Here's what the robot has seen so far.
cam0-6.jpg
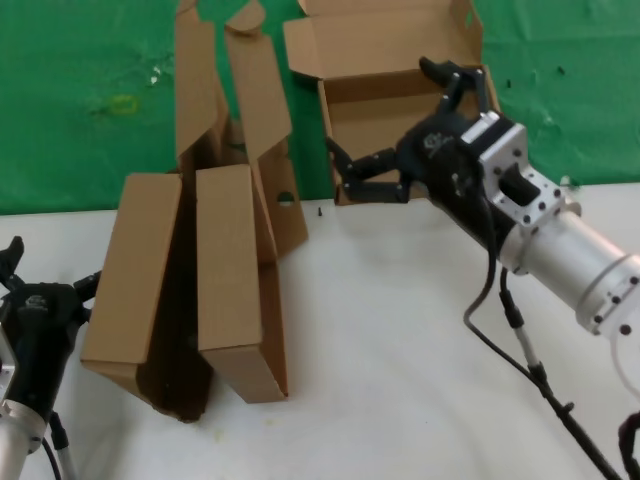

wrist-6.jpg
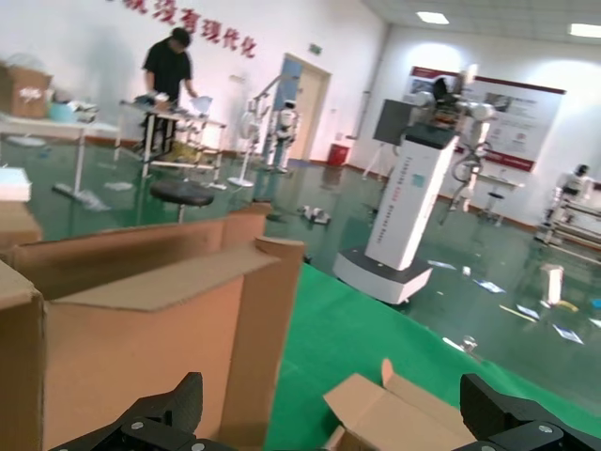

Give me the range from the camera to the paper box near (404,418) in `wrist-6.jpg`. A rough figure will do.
0.5 m
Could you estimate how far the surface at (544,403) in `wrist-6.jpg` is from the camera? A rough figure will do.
0.6 m
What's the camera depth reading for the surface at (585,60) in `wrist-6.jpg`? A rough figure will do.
5.5 m
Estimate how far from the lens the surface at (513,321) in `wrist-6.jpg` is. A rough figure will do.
2.8 m
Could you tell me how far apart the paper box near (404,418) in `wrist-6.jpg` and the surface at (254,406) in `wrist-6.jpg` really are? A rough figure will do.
0.2 m
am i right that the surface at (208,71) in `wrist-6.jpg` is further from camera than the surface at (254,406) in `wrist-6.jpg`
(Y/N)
Y
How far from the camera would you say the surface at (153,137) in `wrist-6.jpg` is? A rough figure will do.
4.1 m
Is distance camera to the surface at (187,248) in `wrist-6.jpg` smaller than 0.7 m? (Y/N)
Y
